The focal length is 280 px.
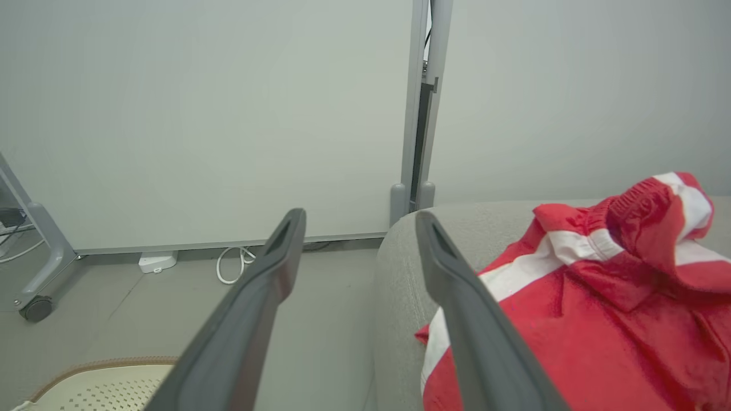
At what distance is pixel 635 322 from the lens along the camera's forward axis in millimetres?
190

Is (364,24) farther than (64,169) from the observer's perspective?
No

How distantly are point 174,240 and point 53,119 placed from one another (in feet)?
1.243

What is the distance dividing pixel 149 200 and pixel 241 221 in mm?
227

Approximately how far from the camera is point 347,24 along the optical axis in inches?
20.92

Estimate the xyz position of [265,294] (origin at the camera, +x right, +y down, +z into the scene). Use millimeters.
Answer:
(-27, 25, 75)

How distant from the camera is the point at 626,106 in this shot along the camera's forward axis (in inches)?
25.22

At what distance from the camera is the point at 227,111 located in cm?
59.8

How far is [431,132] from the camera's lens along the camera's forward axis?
0.663 metres

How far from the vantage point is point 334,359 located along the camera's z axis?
23.21 inches

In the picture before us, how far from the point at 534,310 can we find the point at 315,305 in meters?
0.582

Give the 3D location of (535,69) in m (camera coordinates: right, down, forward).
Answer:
(0.373, -0.290, 0.592)

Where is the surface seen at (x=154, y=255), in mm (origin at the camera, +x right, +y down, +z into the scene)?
(-612, 153, 803)

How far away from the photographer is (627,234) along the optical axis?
207mm

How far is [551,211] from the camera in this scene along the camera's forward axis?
9.39 inches

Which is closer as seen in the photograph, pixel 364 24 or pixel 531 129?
pixel 364 24

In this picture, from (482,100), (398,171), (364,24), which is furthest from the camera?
(398,171)

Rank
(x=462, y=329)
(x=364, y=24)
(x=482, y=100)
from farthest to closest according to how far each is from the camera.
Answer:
(x=482, y=100) > (x=364, y=24) > (x=462, y=329)

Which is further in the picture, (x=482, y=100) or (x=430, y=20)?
(x=482, y=100)

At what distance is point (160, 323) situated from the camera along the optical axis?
65.5 cm

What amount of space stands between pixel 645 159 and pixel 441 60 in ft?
2.126

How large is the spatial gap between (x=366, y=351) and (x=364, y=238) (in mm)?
315

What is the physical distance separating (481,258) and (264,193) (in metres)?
0.556
